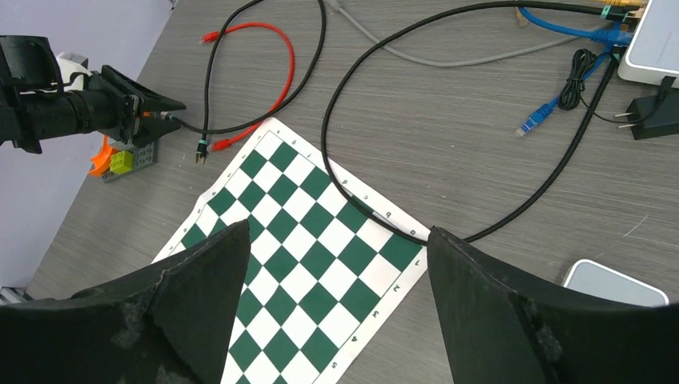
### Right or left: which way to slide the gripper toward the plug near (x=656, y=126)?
Right

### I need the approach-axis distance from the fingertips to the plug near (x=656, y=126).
17.0 cm

